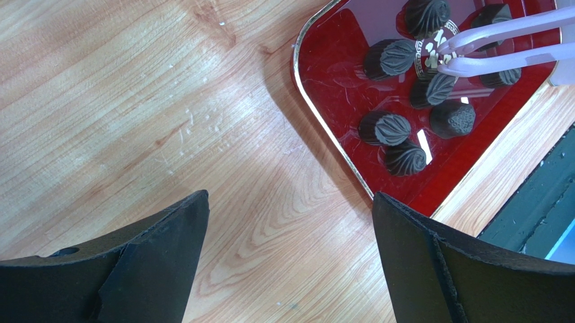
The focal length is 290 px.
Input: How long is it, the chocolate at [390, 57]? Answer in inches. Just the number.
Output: 1.4
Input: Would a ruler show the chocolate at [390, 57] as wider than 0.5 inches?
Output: Yes.
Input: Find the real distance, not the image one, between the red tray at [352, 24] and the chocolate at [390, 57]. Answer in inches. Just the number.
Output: 1.3
